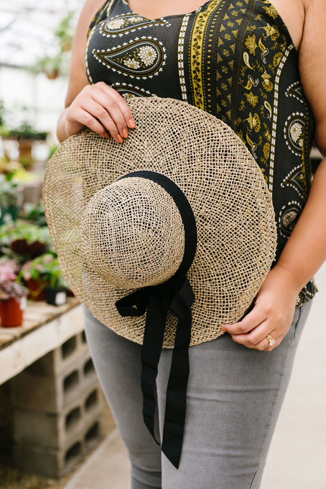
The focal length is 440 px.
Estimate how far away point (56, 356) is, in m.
1.756
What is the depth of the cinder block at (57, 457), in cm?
181.4
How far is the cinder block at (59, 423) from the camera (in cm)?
178.8
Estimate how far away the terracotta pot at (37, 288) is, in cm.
182.5
